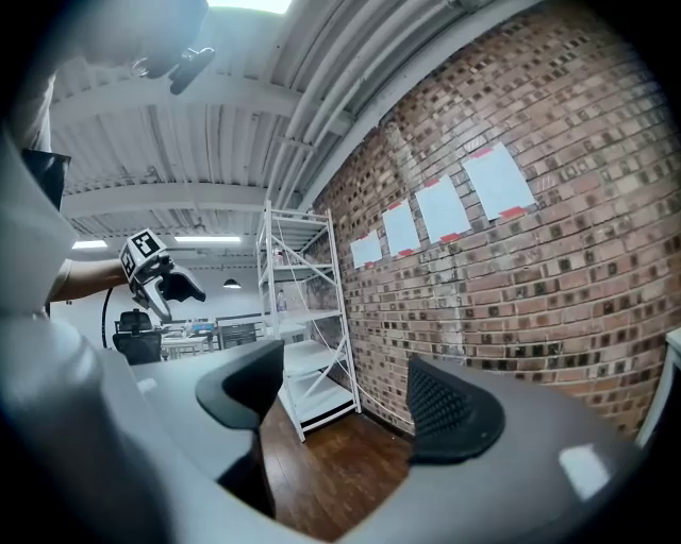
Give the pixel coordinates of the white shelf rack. (303, 319)
